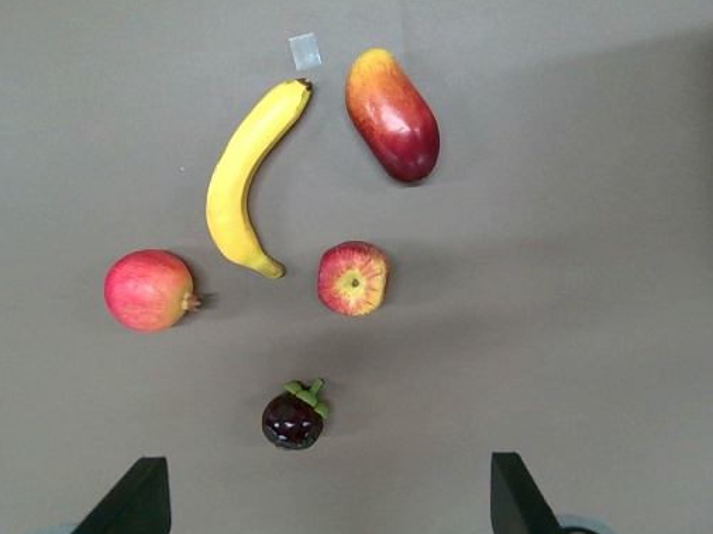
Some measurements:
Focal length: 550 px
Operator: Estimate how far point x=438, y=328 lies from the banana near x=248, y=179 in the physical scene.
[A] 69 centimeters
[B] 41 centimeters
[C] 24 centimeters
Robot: [C] 24 centimeters
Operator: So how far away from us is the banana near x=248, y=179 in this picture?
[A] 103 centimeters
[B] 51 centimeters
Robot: [B] 51 centimeters
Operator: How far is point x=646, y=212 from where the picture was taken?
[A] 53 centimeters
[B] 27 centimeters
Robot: [A] 53 centimeters
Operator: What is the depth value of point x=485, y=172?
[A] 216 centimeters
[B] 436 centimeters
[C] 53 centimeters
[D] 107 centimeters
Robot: [C] 53 centimeters
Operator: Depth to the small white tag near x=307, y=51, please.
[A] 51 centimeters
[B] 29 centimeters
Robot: [A] 51 centimeters
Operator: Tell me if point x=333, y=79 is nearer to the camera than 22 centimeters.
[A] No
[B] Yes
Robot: [A] No
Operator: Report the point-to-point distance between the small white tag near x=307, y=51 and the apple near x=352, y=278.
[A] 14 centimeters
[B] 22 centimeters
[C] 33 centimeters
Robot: [B] 22 centimeters
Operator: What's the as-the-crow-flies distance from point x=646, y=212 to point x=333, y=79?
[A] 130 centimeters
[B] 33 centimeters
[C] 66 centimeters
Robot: [B] 33 centimeters
